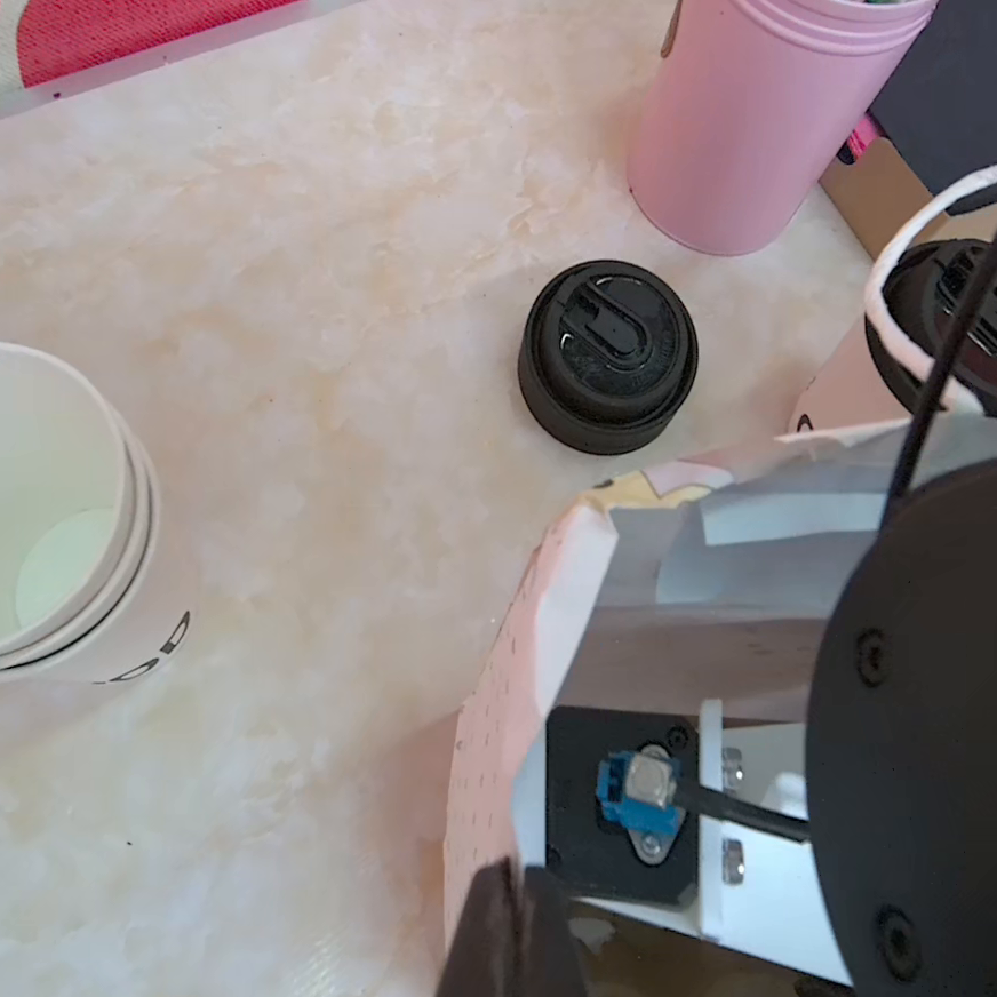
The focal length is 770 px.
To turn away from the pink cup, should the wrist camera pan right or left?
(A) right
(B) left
B
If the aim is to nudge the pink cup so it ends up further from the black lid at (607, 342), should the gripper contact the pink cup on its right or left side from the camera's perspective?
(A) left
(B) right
A
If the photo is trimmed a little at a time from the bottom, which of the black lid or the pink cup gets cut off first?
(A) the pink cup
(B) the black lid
B
